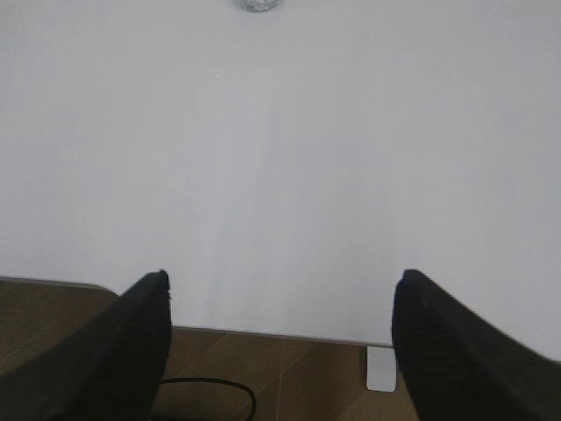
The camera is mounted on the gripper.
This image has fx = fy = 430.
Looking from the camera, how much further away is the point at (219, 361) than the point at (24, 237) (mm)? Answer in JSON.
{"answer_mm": 755}
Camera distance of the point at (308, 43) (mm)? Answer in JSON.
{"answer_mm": 438}
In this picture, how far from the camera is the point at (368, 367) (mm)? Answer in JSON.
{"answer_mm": 1095}
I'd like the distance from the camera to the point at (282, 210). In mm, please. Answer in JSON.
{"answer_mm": 357}
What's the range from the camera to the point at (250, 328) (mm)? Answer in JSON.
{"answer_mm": 317}
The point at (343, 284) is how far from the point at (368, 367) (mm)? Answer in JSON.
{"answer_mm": 866}
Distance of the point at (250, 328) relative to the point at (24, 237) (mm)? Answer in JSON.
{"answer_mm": 198}
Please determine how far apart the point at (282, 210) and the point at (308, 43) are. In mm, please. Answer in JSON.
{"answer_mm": 187}
